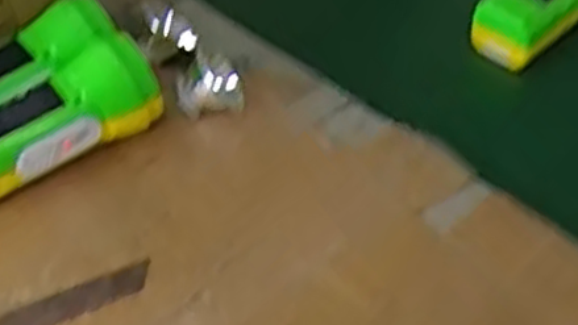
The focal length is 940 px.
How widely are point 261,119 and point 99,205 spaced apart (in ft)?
0.35

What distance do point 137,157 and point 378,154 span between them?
13.4 cm

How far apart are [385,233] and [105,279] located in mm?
141

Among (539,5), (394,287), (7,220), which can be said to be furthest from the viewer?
(539,5)

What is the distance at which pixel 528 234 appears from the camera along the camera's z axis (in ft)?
1.55

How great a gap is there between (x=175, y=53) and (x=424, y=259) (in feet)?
0.72

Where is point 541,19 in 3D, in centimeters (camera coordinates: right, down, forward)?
(15.1, -8.6, 56.1)

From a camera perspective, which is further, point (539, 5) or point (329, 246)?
point (539, 5)

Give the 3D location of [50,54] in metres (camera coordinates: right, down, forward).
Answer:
(-0.137, -0.062, 0.540)

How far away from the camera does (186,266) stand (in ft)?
1.54

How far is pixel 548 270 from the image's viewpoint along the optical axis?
45.6cm

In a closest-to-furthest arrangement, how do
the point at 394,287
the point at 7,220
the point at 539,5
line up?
the point at 394,287 < the point at 7,220 < the point at 539,5

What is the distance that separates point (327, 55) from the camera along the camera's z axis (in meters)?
0.99

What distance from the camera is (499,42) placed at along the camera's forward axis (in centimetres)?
57.3

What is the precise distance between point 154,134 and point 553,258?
0.23 metres

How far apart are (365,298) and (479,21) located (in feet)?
0.69

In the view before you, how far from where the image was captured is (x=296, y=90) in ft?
1.83

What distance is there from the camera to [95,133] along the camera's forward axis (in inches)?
20.22

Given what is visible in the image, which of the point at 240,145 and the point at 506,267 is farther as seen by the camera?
the point at 240,145

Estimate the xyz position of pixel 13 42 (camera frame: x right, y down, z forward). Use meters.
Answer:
(-0.163, -0.071, 0.555)

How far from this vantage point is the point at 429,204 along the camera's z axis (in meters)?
0.49

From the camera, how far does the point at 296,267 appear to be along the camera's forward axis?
0.47 m

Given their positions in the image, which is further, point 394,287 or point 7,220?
point 7,220
